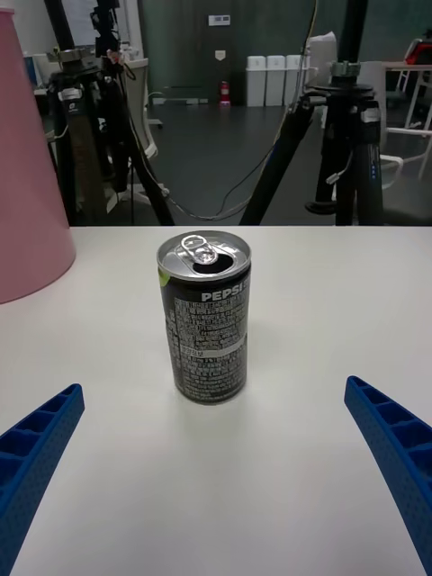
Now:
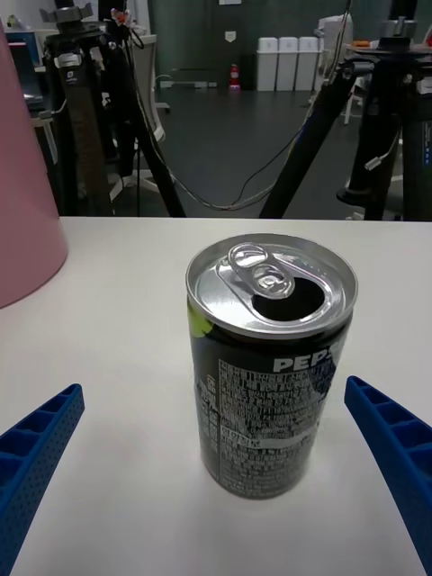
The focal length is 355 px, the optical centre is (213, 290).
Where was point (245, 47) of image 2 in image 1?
[234, 65]
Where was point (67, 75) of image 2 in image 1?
[70, 106]
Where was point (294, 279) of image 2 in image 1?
[218, 254]
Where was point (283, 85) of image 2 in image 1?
[272, 101]
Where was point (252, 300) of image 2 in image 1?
[193, 265]
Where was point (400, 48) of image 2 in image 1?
[347, 84]
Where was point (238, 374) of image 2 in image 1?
[184, 305]
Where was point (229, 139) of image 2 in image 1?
[219, 154]
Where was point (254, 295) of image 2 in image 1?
[194, 263]
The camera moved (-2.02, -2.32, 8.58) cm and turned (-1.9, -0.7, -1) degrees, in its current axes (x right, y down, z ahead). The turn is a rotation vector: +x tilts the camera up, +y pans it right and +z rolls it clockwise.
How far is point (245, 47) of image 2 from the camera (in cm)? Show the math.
Match in image 1: (234, 65)
Lens distortion: too large to triangulate
Depth by eye: about 557.4 cm
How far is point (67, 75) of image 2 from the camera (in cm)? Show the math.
Match in image 1: (70, 106)
Lens distortion: too large to triangulate
Depth by eye: about 58.5 cm
